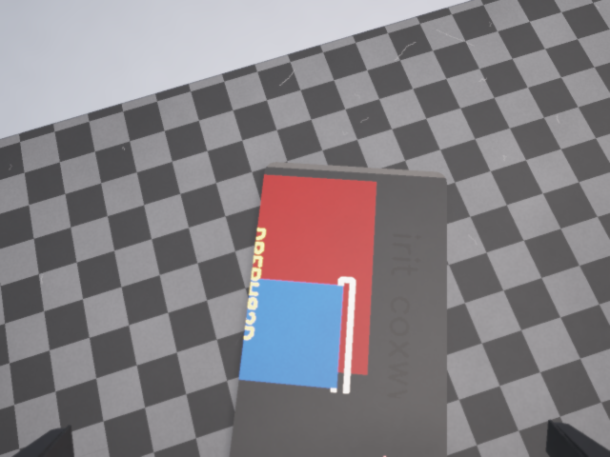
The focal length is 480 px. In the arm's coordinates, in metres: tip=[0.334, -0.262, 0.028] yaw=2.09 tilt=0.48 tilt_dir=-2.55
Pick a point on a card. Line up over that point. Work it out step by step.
Card: pixel (346, 316)
Where the gripper would land: (312, 426)
Gap right in the picture ≈ 0.010 m
Gap up in the picture ≈ 0.028 m
Picture right, in the arm's axes = (cos(yaw), sin(yaw)) = (cos(2.09), sin(2.09)) = (-0.496, 0.868)
Picture up, in the arm's axes = (-sin(yaw), cos(yaw)) = (-0.868, -0.496)
Move = gap right × picture right + gap up × picture up = 0.010 × (-0.496, 0.868) + 0.028 × (-0.868, -0.496) = (-0.029, -0.005) m
Goal = tip + move = (0.334, -0.262) + (-0.029, -0.005) = (0.305, -0.267) m
Distance to move = √((-0.029)² + (-0.005)²) = 0.029 m
Lined up already (within 0.02 m)? 0.029 ≥ 0.02, so no
